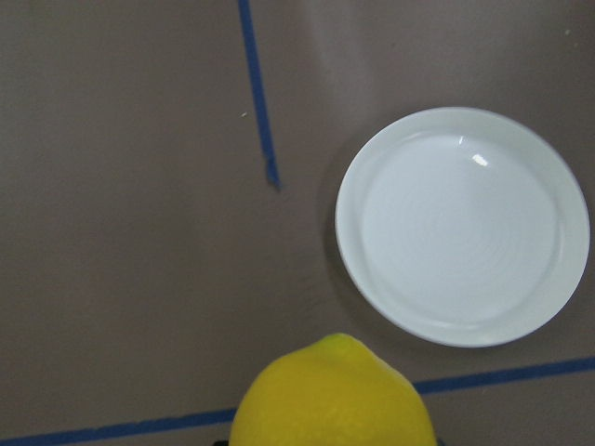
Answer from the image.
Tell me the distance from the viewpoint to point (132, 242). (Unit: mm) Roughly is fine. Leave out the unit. 350
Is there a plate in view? Yes
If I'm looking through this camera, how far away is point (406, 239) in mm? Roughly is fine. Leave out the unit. 336
